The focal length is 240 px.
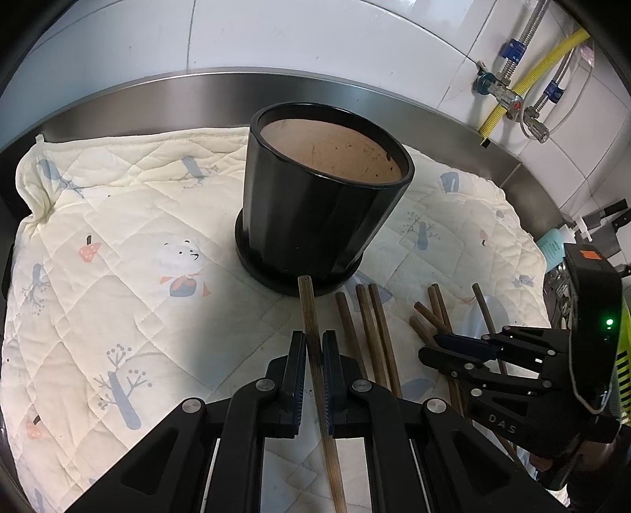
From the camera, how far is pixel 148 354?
136mm

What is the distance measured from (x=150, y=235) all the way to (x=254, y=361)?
0.144m

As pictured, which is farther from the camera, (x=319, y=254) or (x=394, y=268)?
(x=394, y=268)

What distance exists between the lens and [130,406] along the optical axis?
11.3 centimetres

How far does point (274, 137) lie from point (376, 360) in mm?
178

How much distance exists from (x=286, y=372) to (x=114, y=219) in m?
0.226

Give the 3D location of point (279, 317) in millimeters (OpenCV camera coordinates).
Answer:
(-28, 32, 179)

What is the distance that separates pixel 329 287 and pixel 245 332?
73 millimetres

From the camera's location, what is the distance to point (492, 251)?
0.995 ft

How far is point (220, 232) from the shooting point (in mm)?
201

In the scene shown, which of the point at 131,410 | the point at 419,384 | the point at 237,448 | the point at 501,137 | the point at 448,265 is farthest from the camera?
the point at 501,137

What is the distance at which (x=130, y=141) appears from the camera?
16.7 cm

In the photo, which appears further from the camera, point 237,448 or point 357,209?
point 357,209

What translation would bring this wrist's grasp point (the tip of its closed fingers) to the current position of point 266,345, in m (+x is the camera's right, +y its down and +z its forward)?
(-0.035, 0.016, 0.035)

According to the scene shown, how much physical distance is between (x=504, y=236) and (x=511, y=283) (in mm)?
98

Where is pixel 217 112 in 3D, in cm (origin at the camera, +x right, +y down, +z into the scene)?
(-9.9, -16.2, 19.1)

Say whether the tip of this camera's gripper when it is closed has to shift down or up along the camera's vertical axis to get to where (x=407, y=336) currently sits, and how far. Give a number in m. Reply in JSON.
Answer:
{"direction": "down", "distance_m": 0.020}

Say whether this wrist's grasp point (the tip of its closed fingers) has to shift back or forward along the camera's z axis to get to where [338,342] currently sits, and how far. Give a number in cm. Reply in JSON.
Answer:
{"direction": "forward", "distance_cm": 5.0}

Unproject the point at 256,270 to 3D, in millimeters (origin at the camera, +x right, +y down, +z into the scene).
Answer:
(-45, -3, 181)

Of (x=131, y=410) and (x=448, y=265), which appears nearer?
(x=131, y=410)

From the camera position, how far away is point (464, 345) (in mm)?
168

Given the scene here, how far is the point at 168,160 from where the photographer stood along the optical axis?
202 millimetres

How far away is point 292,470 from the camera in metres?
0.124

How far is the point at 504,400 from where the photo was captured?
0.099 meters

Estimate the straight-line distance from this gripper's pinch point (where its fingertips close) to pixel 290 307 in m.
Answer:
0.058

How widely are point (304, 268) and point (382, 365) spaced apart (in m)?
0.095

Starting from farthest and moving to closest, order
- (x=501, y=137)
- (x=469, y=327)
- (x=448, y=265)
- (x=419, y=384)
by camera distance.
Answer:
(x=501, y=137) > (x=448, y=265) > (x=469, y=327) > (x=419, y=384)
